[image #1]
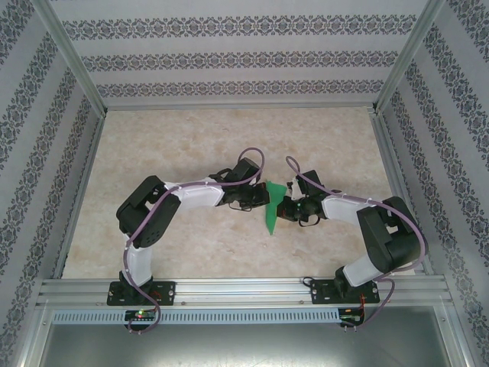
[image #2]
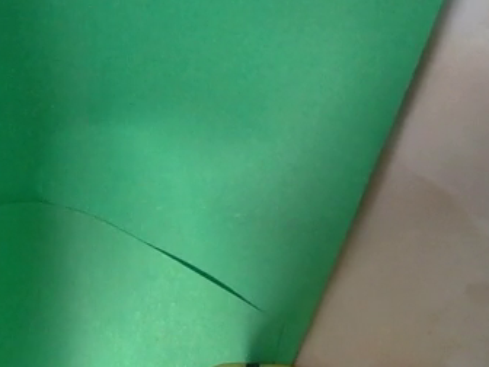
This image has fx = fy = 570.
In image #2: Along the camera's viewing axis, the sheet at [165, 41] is 8.8 cm out.
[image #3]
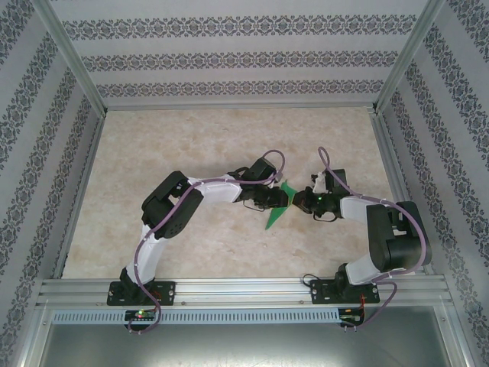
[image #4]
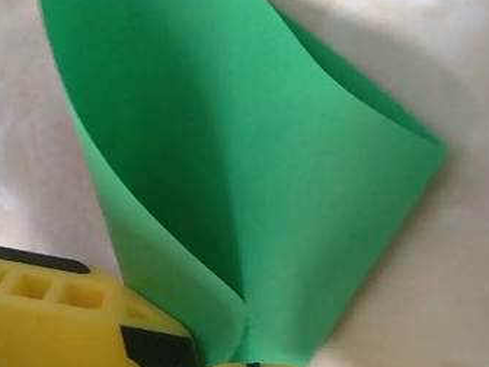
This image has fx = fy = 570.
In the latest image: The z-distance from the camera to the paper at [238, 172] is 10.0 cm.
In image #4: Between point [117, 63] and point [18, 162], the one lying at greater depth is point [18, 162].
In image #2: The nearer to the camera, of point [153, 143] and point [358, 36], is point [358, 36].
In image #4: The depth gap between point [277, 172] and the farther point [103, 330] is 3.0 cm.
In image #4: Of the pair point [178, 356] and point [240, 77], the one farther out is point [178, 356].
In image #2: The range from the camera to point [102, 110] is 9.9 cm.
